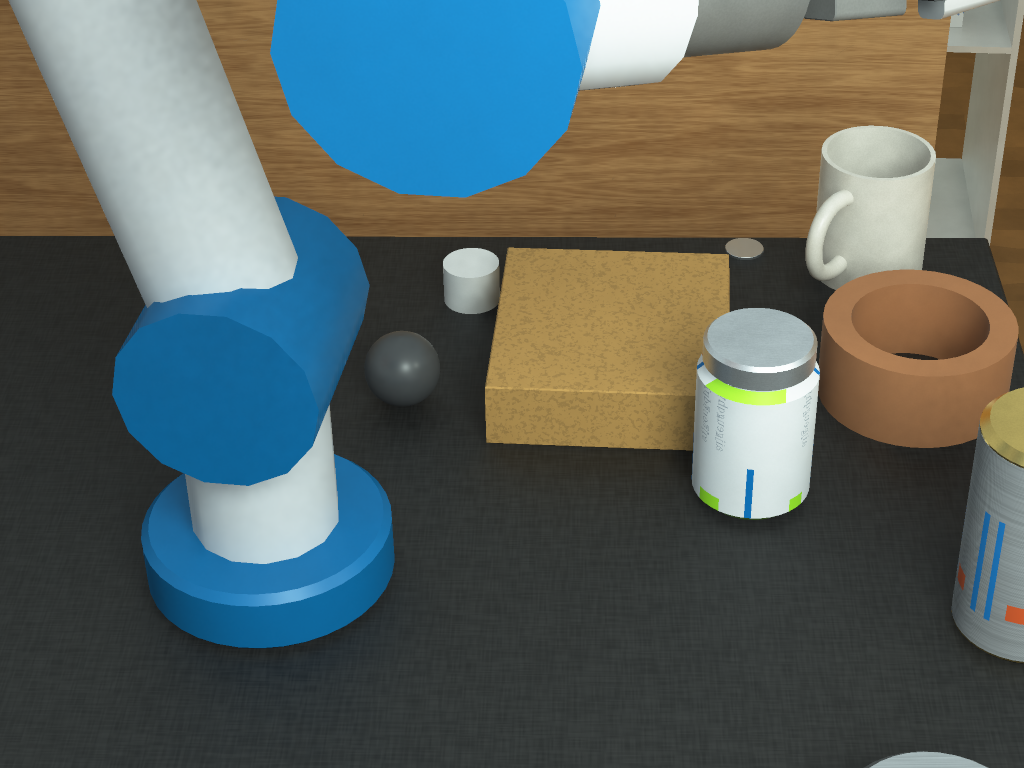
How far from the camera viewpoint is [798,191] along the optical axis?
5.000ft

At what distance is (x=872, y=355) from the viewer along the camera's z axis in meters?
1.06

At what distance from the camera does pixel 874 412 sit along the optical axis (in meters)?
1.07

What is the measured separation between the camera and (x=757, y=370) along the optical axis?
3.174 feet

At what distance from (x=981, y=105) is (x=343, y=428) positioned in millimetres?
1372

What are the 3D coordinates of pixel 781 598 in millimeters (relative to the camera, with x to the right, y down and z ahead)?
(134, 107, 976)

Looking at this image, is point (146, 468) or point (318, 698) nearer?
point (318, 698)

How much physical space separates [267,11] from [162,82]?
654 millimetres

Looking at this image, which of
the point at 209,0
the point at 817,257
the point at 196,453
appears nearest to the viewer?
the point at 196,453

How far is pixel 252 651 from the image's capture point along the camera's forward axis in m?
0.95

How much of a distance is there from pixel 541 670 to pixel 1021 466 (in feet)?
0.80

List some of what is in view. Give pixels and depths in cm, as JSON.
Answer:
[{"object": "coin", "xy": [744, 249], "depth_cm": 124.0}]

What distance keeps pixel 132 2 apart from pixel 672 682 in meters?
0.40

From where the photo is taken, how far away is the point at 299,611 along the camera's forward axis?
93.9 centimetres

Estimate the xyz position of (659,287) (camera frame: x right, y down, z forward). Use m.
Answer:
(0.086, -0.056, 1.138)

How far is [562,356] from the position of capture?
3.554ft

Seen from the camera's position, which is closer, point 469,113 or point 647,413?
point 469,113

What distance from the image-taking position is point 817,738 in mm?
898
